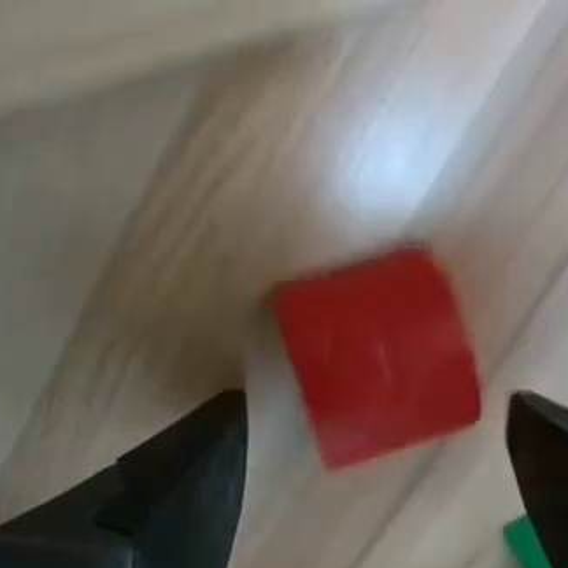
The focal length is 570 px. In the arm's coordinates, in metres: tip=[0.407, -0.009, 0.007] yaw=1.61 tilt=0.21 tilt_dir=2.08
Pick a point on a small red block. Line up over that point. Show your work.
Small red block: pixel (377, 356)
Where the gripper would land: (383, 414)
Error right in the picture ≈ -0.003 m
Error up in the picture ≈ 0.014 m
Picture right, in the arm's axes = (cos(yaw), sin(yaw)) = (cos(1.61), sin(1.61)) = (-0.039, 0.999)
Picture up, in the arm's axes = (-sin(yaw), cos(yaw)) = (-0.999, -0.039)
Move = error right × picture right + error up × picture up = -0.003 × (-0.039, 0.999) + 0.014 × (-0.999, -0.039) = (-0.014, -0.004) m
Target = tip + move = (0.407, -0.009) + (-0.014, -0.004) = (0.393, -0.013) m
Distance to move = √((-0.014)² + (-0.004)²) = 0.015 m
Lined up already (within 0.02 m)? 0.015 < 0.02, so yes
